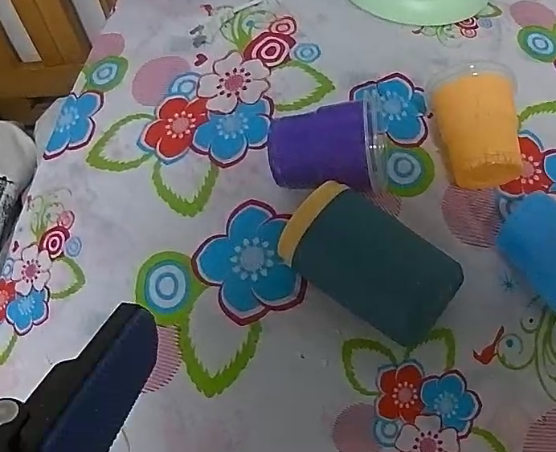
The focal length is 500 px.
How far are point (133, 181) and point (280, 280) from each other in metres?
0.15

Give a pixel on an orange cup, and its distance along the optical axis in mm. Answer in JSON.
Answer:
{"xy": [477, 121], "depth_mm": 332}

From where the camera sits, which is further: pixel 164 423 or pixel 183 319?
pixel 183 319

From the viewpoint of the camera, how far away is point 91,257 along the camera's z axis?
0.38 metres

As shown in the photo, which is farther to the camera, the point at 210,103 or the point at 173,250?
the point at 210,103

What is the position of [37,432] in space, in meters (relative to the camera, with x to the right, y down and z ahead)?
(-0.043, 0.036, 0.073)

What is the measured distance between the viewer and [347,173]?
33.3 centimetres

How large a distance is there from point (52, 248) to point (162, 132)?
142mm

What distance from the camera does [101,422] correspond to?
0.09 m

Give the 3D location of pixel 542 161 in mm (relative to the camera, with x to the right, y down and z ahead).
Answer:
(223, -51, 372)

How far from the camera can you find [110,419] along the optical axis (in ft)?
0.31

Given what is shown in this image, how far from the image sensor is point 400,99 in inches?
16.51

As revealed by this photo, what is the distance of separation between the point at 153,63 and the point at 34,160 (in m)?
0.30

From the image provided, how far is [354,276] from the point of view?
298 millimetres

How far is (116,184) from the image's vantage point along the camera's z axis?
41.0cm

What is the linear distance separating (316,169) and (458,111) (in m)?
0.12

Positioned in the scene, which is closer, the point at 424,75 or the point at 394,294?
the point at 394,294

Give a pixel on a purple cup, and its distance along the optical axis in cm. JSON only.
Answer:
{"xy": [325, 145], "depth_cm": 33.3}

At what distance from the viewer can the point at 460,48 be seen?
17.49 inches
